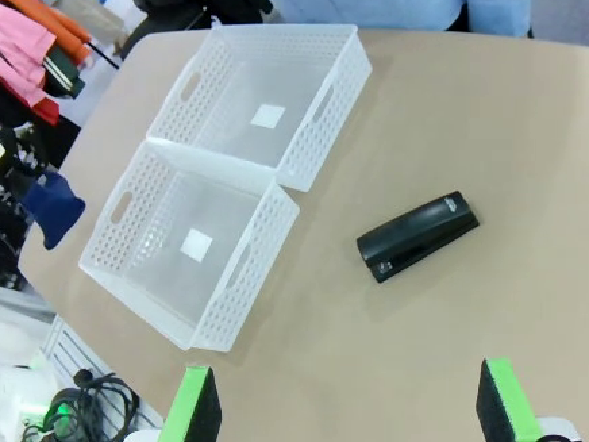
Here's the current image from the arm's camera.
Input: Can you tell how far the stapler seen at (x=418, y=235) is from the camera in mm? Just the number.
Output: 448
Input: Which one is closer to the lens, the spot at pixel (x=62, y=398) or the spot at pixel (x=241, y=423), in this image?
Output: spot at pixel (x=241, y=423)
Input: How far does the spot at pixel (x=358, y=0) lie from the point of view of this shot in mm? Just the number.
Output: 615
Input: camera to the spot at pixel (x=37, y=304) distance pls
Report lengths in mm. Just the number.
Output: 2345
